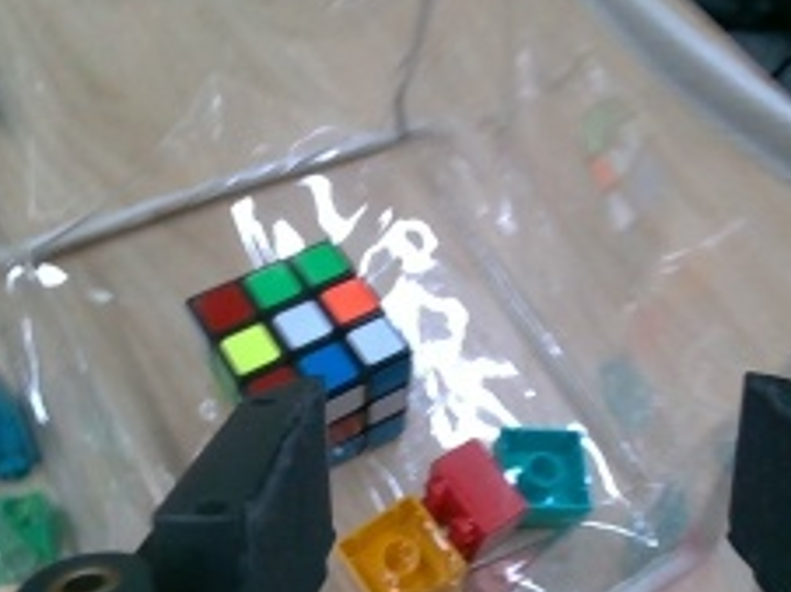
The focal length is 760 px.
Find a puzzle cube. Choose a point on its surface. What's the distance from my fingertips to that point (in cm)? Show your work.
Where the fingertips would meet: pixel (528, 419), depth ~ 11.2 cm
Puzzle cube: pixel (295, 324), depth ~ 24.8 cm
Ahead = object depth - fingertip depth = 24.8 - 11.2 = 13.6 cm
Right of the fingertips ~ -6.5 cm
Down from the fingertips ~ -2.3 cm
Total distance = sqrt(ahead**2 + right**2 + down**2) = sqrt(13.6**2 + (-6.5)**2 + (-2.3)**2) = 15.2 cm
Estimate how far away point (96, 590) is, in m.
0.066
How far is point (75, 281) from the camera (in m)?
0.308
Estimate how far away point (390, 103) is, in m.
0.389
